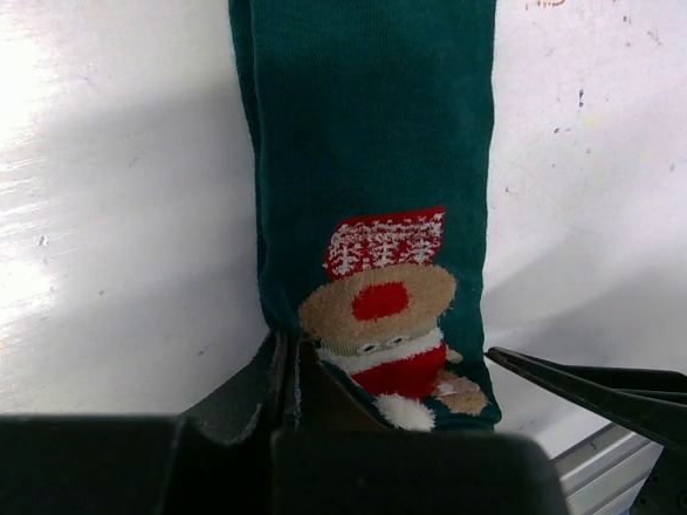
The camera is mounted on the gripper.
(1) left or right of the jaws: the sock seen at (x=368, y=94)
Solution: right
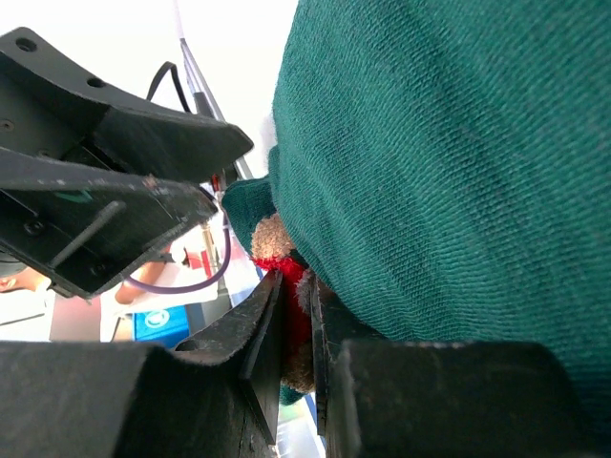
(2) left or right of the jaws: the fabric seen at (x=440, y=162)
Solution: right
